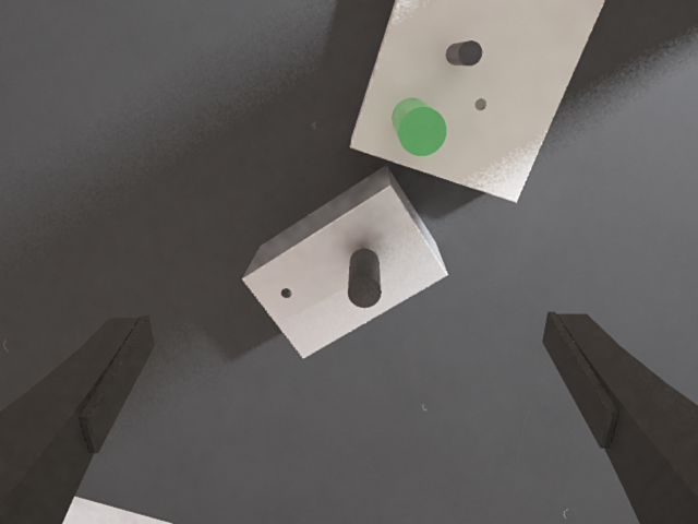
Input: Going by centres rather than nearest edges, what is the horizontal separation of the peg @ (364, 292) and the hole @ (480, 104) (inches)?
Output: 2.9
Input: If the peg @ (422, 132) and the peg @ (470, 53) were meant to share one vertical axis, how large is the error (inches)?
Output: 1.1
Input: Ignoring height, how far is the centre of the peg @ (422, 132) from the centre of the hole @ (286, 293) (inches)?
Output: 3.4
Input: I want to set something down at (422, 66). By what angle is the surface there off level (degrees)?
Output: 0
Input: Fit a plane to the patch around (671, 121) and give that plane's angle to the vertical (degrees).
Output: 90
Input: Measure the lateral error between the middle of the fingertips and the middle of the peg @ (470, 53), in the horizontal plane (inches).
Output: 2.6
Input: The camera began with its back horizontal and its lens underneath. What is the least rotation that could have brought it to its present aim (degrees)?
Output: 20
